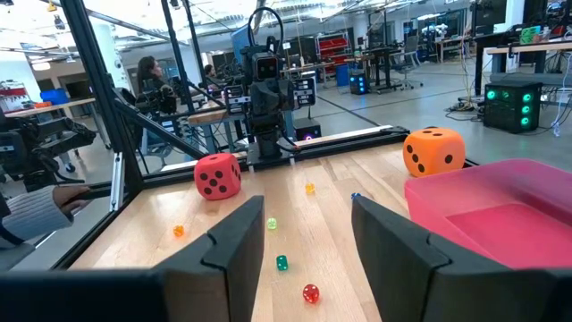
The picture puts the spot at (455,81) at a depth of 5.27 m.
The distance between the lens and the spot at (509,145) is 2.65 m.
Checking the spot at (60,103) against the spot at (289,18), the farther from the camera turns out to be the spot at (289,18).
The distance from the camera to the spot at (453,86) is 5.08 m.
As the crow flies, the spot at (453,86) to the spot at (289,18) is 3.11 m.
